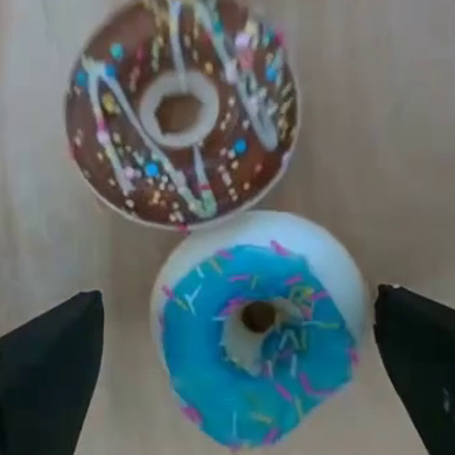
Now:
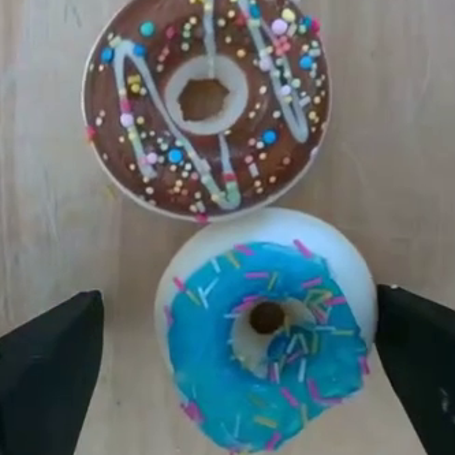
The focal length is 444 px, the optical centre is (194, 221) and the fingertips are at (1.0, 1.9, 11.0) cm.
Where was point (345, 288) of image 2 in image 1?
[326, 283]
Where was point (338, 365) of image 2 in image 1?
[327, 358]
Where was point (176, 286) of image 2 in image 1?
[165, 293]
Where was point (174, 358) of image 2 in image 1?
[169, 363]
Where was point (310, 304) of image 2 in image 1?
[295, 300]
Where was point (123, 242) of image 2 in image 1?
[115, 252]
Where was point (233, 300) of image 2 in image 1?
[220, 303]
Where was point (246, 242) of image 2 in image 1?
[228, 247]
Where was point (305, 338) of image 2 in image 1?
[295, 334]
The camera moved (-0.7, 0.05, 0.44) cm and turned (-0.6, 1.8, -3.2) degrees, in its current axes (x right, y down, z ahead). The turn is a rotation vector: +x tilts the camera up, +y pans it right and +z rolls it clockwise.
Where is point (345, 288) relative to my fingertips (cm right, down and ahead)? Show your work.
Match in image 1: (326, 283)
Lens distortion: small
With the camera's turn undone = (326, 283) rotated by (0.6, -1.8, 3.2) degrees = (307, 285)
Parallax in x = 307 − 345 = -38 px
Pixels from centre = 307 − 194 = 113 px
Depth = (focal length × move right − pixels from centre × move ahead) ÷ parallax = (444 × (-0.7) − 113 × 0.44) ÷ (-38) = (-310.8 − 49.72) ÷ (-38) = -360.52 ÷ (-38) = 9.5 cm
Right of the camera = (x − centre x) × depth ÷ focal length = (345 − 194) × 9.5 ÷ 444 = 3.2 cm
Down from the camera = (y − centre y) × depth ÷ focal length = (288 − 221) × 9.5 ÷ 444 = 1.4 cm
Offset = (right, down, depth) − fingertips = (3.2, 1.4, 9.5) − (1.0, 1.9, 11.0) = (2.2, -0.5, -1.5) cm
Between the fingers? maybe
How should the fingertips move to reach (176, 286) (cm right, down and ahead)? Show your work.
Match in image 1: (165, 293)
Lens distortion: small
With the camera's turn undone = (165, 293) rotated by (0.6, -1.8, 3.2) degrees = (147, 286)
Parallax in x = 147 − 176 = -29 px
Pixels from centre = 147 − 194 = -47 px
Depth = (focal length × move right − pixels from centre × move ahead) ÷ parallax = (444 × (-0.7) − (-47) × 0.44) ÷ (-29) = (-310.8 − (-20.68)) ÷ (-29) = -290.12 ÷ (-29) = 10.0 cm
Right of the camera = (x − centre x) × depth ÷ focal length = (176 − 194) × 10.0 ÷ 444 = -0.4 cm
Down from the camera = (y − centre y) × depth ÷ focal length = (286 − 221) × 10.0 ÷ 444 = 1.5 cm
Offset = (right, down, depth) − fingertips = (-0.4, 1.5, 10.0) − (1.0, 1.9, 11.0) = (-1.4, -0.4, -1.0) cm
Between the fingers? yes
